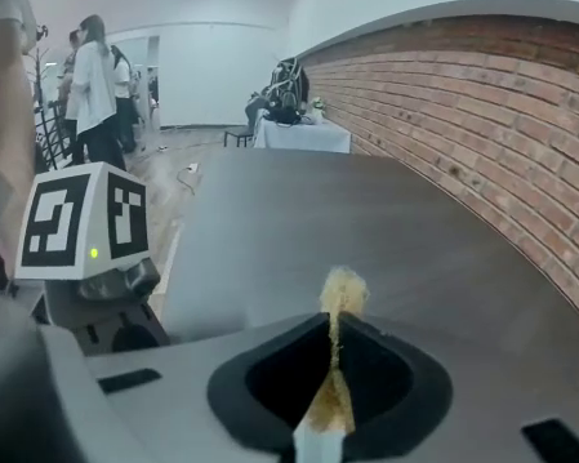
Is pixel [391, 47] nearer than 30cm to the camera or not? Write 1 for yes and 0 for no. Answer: 0
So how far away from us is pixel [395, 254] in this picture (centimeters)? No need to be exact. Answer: 31cm
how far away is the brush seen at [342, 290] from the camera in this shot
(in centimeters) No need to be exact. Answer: 12cm
